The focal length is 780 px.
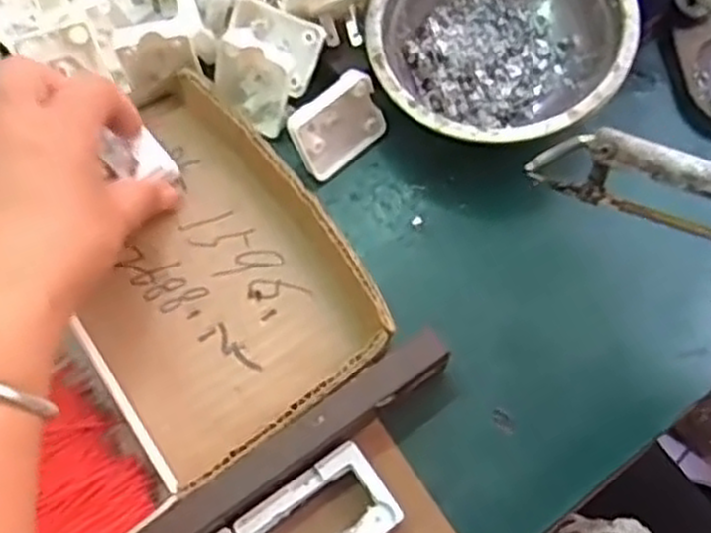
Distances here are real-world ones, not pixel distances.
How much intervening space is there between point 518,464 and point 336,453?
0.082 m

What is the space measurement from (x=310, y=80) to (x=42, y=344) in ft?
0.650

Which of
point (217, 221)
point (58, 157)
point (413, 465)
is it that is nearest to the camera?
point (58, 157)

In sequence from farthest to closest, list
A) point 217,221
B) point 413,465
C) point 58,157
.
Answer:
point 217,221
point 413,465
point 58,157

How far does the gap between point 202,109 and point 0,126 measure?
4.47 inches

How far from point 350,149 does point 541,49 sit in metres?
0.115

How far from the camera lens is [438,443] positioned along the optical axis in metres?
0.349

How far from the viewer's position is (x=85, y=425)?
1.132ft

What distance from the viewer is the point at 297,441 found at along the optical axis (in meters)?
0.321

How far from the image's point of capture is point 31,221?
0.290 metres

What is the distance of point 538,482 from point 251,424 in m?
0.129

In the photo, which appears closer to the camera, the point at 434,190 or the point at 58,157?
the point at 58,157

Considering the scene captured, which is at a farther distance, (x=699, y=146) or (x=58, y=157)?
(x=699, y=146)

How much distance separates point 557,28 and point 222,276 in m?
0.218

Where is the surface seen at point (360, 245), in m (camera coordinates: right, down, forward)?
(0.003, -0.011, 0.384)

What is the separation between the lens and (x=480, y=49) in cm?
40.4

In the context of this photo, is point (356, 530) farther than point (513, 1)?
No

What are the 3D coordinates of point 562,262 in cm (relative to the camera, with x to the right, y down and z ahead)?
(10.4, -0.2, 38.8)

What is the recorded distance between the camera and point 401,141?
40.7 cm

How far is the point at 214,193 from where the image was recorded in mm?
389

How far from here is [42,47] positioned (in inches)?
14.32

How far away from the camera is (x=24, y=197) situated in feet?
0.966

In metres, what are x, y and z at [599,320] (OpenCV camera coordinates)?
(0.120, 0.026, 0.380)
